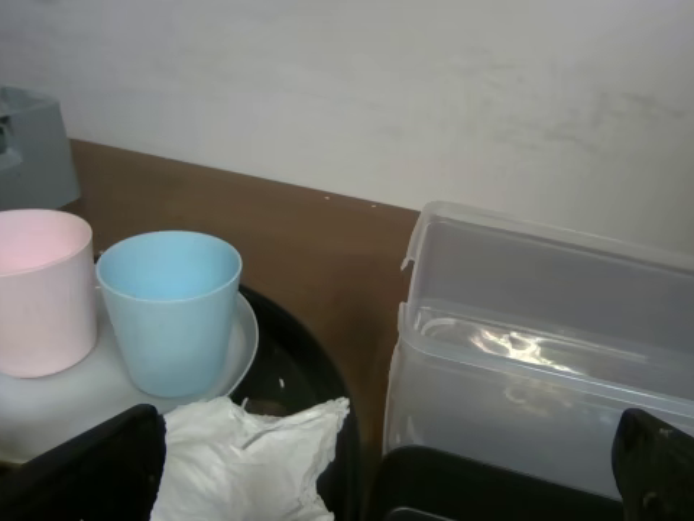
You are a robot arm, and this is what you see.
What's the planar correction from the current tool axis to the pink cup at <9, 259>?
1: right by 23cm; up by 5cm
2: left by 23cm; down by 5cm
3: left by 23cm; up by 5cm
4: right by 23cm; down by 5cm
2: left by 23cm; down by 5cm
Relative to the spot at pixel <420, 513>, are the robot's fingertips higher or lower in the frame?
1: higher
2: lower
1: higher
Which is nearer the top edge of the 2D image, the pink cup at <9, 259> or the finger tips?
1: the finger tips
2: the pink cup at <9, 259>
2: the pink cup at <9, 259>
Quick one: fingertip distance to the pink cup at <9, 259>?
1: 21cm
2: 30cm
2: 30cm
